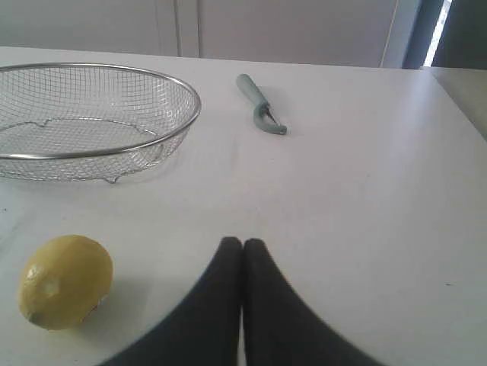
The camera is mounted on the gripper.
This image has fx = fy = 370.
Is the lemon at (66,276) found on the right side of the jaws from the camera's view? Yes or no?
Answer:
no
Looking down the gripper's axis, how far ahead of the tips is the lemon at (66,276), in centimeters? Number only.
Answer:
10.5
